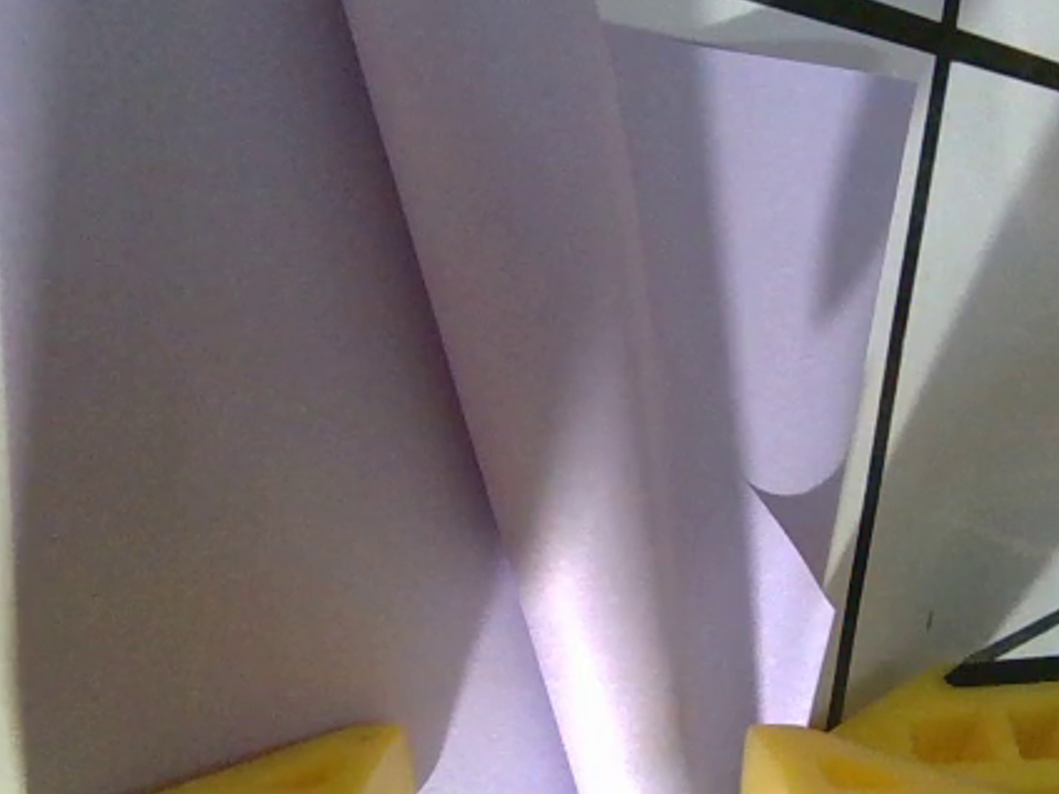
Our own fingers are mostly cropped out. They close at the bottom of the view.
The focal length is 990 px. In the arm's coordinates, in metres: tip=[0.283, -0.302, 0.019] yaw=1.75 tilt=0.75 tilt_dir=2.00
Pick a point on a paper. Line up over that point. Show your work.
Paper: at (263, 548)
Where the gripper would land: (540, 749)
Offset right in the picture ≈ -0.024 m
Offset up in the picture ≈ 0.027 m
Picture right, in the arm's axes = (cos(yaw), sin(yaw)) = (cos(1.75), sin(1.75)) = (-0.178, 0.984)
Picture up, in the arm's axes = (-sin(yaw), cos(yaw)) = (-0.984, -0.178)
Move = offset right × picture right + offset up × picture up = -0.024 × (-0.178, 0.984) + 0.027 × (-0.984, -0.178) = (-0.022, -0.028) m
New position = tip + move = (0.283, -0.302) + (-0.022, -0.028) = (0.261, -0.330) m
Length of the move = √((-0.022)² + (-0.028)²) = 0.036 m
Lined up before the move (within 0.02 m)? 0.036 ≥ 0.02, so no
